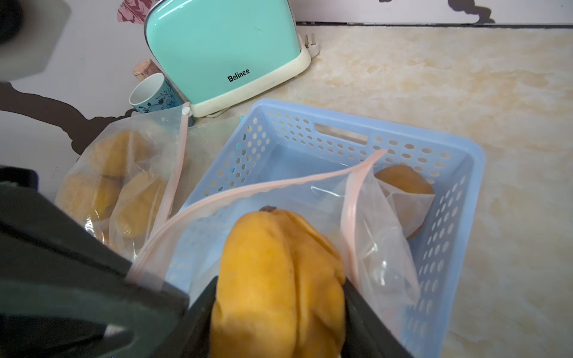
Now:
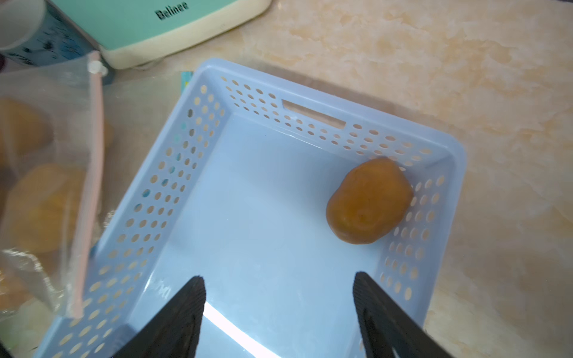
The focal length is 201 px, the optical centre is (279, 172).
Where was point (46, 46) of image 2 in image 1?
[159, 102]
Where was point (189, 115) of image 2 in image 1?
[243, 139]
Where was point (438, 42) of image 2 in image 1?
[463, 76]
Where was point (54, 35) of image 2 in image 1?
[165, 95]
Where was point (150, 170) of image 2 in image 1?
[212, 174]
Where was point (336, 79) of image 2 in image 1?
[365, 113]
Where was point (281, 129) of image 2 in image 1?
[315, 153]
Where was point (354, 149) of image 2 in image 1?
[380, 163]
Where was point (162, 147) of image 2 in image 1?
[222, 159]
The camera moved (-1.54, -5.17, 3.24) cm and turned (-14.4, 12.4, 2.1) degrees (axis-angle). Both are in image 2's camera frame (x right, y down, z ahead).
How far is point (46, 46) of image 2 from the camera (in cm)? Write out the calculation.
In image 1: (159, 102)
Lens distortion: small, but non-square pixels can throw off triangulation
Depth by eye: about 24.2 cm
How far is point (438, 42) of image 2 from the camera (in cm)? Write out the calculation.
In image 1: (463, 76)
Lens distortion: small, but non-square pixels can throw off triangulation
Depth by eye: about 26.9 cm
